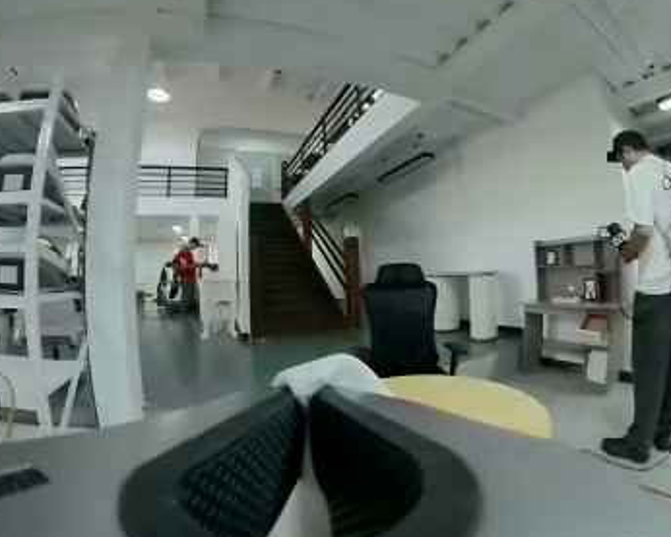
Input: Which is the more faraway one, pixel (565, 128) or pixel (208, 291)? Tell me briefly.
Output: Pixel (208, 291) is the more distant one.
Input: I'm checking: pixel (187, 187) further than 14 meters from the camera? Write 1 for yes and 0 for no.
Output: 0
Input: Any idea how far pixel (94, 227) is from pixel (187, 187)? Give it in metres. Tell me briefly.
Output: Close to 6.12 meters.
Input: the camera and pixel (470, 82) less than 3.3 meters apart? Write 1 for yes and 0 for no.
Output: 1
